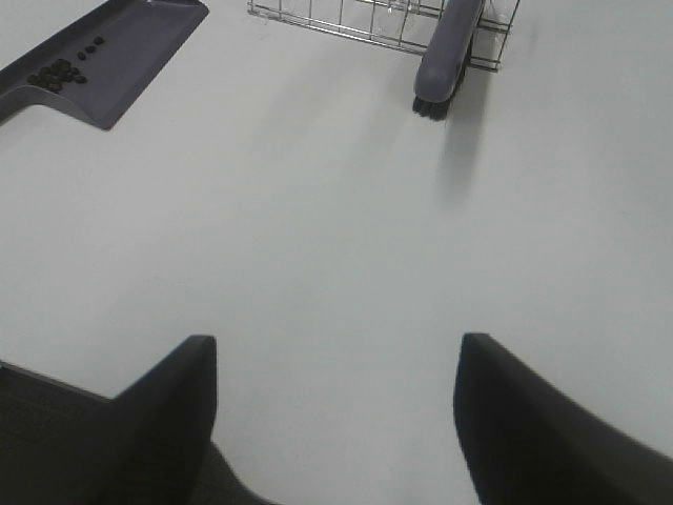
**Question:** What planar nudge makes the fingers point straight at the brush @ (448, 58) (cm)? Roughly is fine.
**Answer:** right 9 centimetres, up 5 centimetres

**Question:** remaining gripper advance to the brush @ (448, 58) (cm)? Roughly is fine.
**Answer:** approx. 33 centimetres

